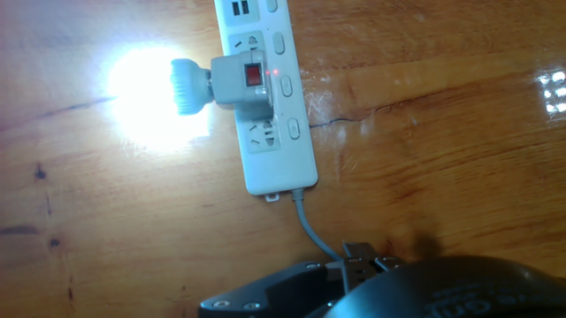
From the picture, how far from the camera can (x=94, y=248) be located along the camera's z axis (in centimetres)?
41.9

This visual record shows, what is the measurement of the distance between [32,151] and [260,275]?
27.4 cm

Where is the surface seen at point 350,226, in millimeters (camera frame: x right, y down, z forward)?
(64, 68, 412)

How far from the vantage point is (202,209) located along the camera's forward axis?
0.42m

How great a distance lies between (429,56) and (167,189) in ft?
1.00

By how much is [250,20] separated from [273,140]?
0.12 m

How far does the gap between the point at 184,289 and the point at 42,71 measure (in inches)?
10.84

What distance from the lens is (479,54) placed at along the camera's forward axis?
41.6 cm

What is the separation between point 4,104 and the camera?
0.43m

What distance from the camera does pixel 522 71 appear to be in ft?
1.36

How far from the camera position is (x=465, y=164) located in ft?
1.35

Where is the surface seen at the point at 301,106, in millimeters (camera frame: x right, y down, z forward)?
(12, -54, 394)

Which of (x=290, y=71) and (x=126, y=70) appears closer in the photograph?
(x=290, y=71)

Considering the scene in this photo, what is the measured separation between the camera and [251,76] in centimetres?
32.6

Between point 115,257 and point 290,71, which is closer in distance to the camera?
point 290,71

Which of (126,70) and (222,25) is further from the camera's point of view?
(126,70)

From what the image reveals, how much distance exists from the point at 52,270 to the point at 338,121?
33.6cm

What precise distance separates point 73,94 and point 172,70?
0.16 m

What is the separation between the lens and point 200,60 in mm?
424

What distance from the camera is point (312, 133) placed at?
0.42m

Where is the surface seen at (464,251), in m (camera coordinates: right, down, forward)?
(0.179, 0.092, 0.408)
